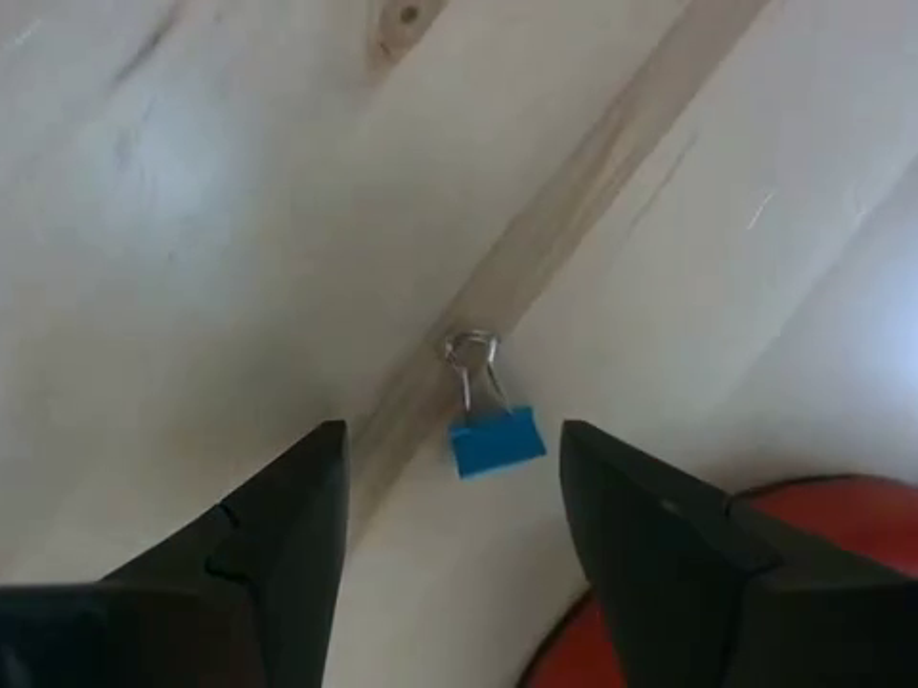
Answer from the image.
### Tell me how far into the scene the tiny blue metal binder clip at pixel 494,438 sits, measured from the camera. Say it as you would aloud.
Eleven centimetres

